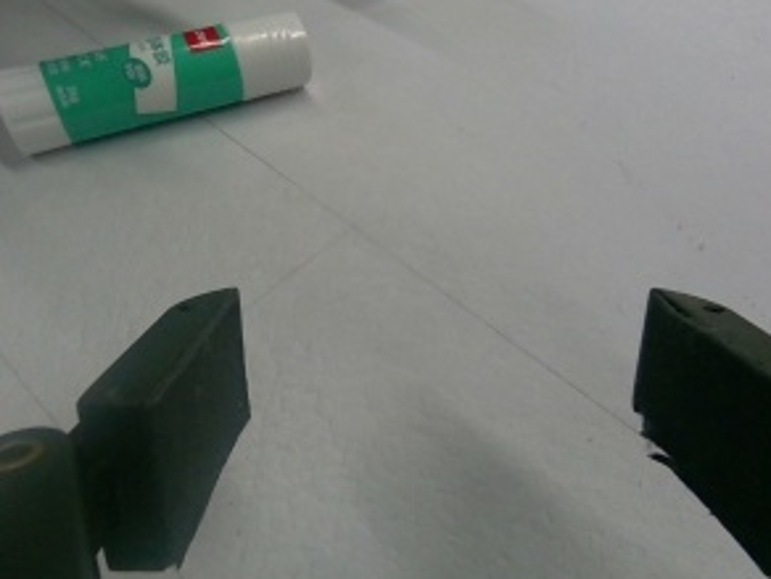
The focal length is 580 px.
Measured along its longest side, the glue stick located at x=77, y=99 is about 96 mm.
The glue stick located at x=77, y=99 sits 173 mm from the camera.
